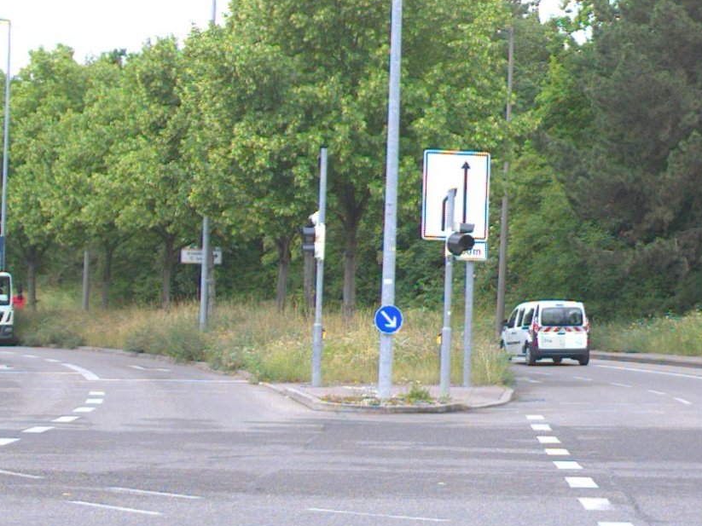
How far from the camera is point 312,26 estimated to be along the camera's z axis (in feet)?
208

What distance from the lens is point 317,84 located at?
6220cm

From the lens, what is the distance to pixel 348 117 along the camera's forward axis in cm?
6175

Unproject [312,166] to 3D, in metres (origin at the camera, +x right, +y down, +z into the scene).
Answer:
(-0.80, -2.01, 61.73)

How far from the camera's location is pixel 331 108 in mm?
61854

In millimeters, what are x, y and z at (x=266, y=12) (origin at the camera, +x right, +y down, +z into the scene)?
(-2027, -6001, 70774)

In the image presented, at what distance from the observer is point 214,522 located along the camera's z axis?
67.9 ft

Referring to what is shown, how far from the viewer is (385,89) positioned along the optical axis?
6175 centimetres

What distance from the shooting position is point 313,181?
62.0m

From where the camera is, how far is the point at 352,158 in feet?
202

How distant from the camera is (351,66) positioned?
63.1m
